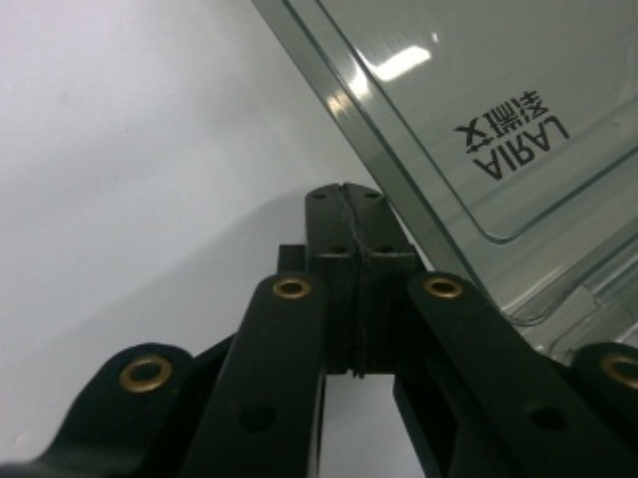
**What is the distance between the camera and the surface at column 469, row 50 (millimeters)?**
128 mm, roughly.

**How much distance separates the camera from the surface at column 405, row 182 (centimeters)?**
Roughly 11.3 cm.

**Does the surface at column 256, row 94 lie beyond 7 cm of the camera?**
yes

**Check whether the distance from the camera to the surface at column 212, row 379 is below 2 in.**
no

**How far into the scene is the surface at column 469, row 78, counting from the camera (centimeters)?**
I'd say 12.5 cm.

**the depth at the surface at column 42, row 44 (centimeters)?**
Around 11.2 cm.

